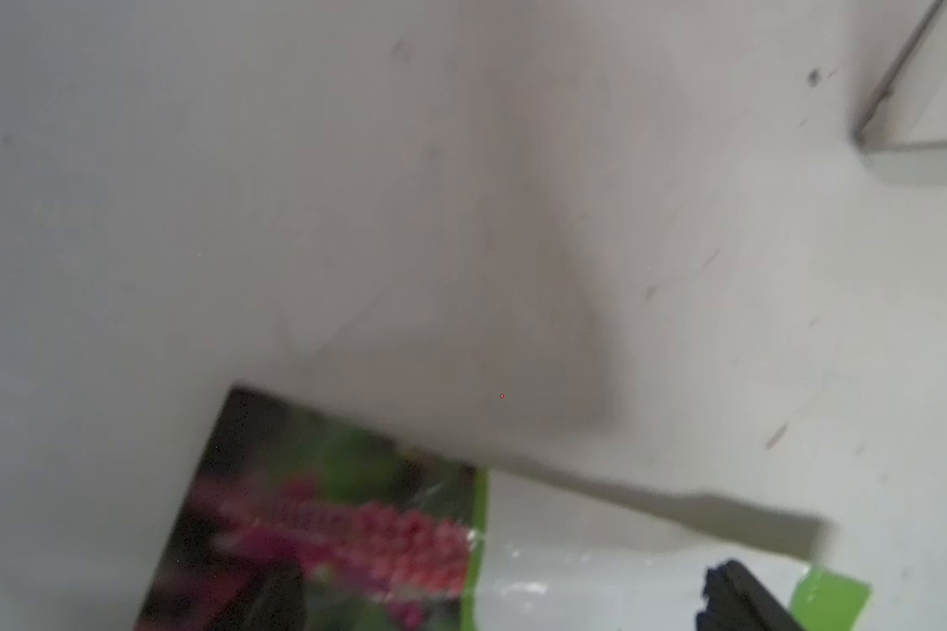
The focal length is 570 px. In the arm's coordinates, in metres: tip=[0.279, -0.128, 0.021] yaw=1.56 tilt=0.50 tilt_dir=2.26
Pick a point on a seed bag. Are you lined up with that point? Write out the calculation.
Seed bag: pixel (402, 557)
Spot straight below the gripper: (483, 551)
Error right in the image ≈ -0.015 m
Error up in the image ≈ 0.003 m
Image right, in the arm's axes = (cos(yaw), sin(yaw)) = (cos(1.56), sin(1.56)) = (0.011, 1.000)
Image up, in the arm's axes = (-sin(yaw), cos(yaw)) = (-1.000, 0.011)
Move = error right × image right + error up × image up = -0.015 × (0.011, 1.000) + 0.003 × (-1.000, 0.011) = (-0.003, -0.015) m
New position = tip + move = (0.279, -0.128) + (-0.003, -0.015) = (0.276, -0.143) m
Length of the move = √((-0.003)² + (-0.015)²) = 0.015 m
Lined up (within 0.02 m)? 0.015 < 0.02, so yes
